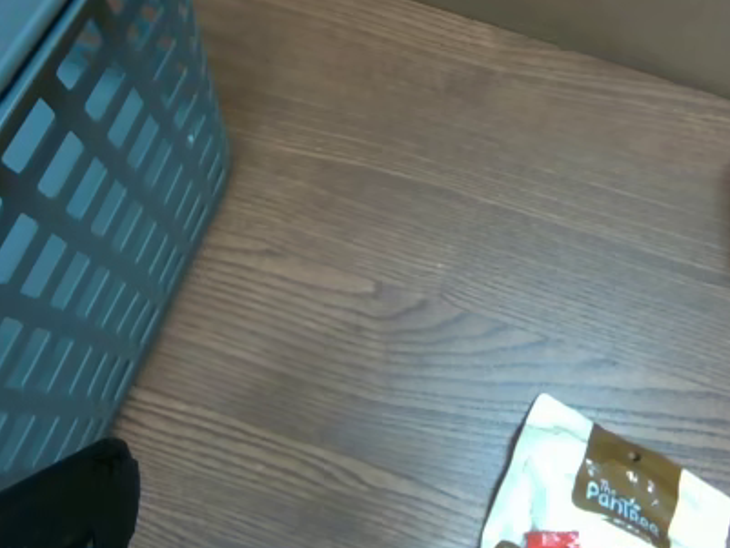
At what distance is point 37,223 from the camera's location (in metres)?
0.242

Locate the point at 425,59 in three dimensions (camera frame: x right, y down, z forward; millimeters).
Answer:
(51, -181, 493)

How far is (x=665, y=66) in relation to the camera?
0.473m

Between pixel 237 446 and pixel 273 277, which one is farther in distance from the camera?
pixel 273 277

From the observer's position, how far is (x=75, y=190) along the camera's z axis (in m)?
0.261

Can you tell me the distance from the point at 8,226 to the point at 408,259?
10.60 inches

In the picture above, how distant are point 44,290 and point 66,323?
0.096ft

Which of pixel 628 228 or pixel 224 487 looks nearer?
pixel 224 487

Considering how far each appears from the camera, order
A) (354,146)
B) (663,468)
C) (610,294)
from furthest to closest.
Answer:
1. (354,146)
2. (610,294)
3. (663,468)

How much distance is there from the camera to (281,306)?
0.438m

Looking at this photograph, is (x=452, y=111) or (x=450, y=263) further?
(x=452, y=111)

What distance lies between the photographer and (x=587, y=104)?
0.474 m

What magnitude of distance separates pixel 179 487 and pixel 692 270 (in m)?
0.400

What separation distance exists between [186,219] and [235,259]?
7.2 centimetres

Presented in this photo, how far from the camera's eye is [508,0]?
0.482 metres

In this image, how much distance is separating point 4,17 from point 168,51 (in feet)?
0.382

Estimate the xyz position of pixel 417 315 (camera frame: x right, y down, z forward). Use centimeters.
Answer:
(3.9, 3.0, 43.2)

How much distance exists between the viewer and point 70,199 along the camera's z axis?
25.8 centimetres

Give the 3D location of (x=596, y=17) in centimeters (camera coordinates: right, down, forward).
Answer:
(18.8, -21.0, 45.8)

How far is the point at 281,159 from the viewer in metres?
0.472

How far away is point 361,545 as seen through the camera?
391mm

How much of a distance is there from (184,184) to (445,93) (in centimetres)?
23.1

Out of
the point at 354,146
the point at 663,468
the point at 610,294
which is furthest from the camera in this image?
the point at 354,146
